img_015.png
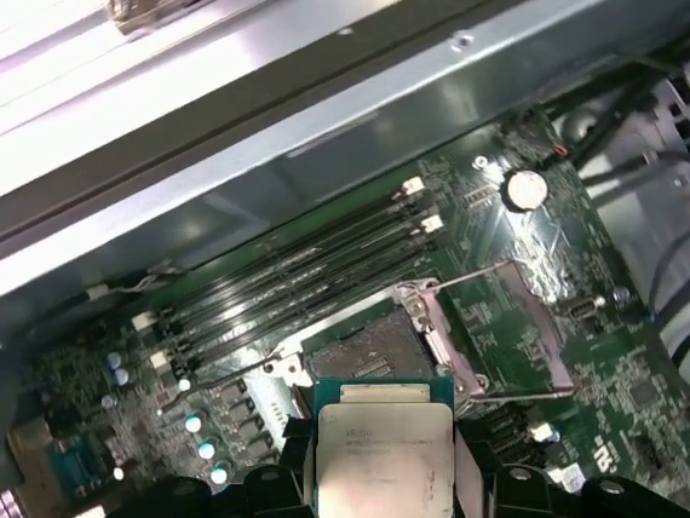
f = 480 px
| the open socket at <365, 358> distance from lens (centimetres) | 24.7 |
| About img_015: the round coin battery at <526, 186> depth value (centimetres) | 24.5 |
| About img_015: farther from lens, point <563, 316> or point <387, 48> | point <563, 316> |
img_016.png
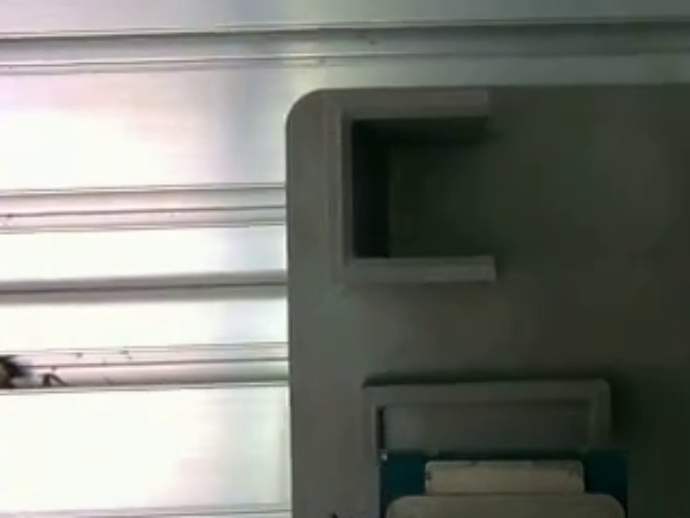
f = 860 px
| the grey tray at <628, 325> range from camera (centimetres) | 20.0 |
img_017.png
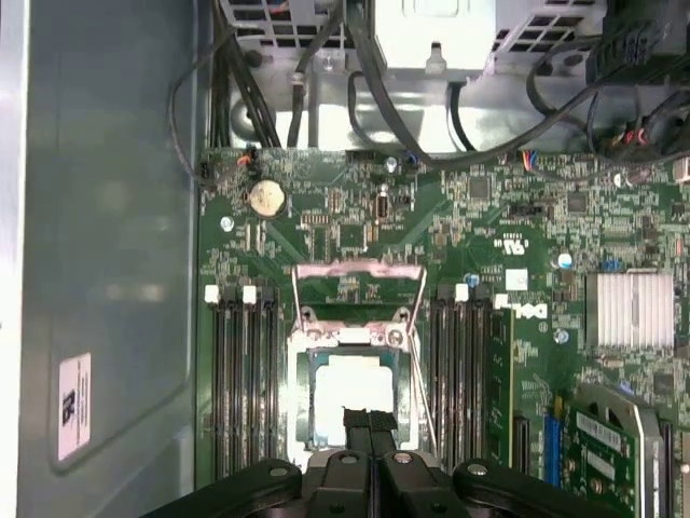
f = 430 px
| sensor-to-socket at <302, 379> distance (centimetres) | 24.7 |
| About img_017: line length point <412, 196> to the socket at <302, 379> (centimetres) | 12.4 |
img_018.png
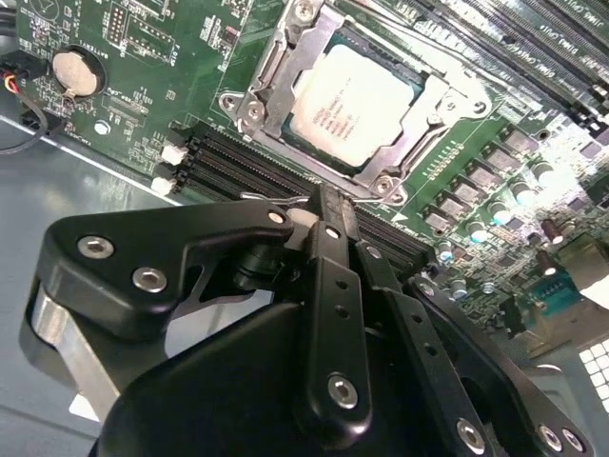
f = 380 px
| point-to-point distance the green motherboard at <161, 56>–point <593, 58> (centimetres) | 17.5 |
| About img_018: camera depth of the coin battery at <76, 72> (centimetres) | 16.9 |
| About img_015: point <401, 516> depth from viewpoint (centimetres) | 15.0 |
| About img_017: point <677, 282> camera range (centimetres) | 25.3 |
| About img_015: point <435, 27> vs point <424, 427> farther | point <424, 427> |
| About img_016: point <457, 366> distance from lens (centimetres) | 20.4 |
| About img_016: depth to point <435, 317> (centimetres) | 20.5 |
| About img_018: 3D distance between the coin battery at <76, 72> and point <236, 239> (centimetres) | 13.2 |
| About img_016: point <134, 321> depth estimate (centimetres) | 21.9 |
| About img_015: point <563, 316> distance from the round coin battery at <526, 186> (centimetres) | 7.1 |
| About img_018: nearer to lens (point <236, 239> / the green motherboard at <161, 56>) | point <236, 239> |
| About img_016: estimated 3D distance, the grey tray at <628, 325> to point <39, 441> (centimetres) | 14.7 |
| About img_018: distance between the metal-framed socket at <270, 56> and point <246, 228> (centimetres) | 8.7 |
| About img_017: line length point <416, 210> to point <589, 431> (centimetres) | 14.7 |
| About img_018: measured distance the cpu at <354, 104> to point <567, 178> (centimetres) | 10.8 |
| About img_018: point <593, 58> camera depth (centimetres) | 14.1 |
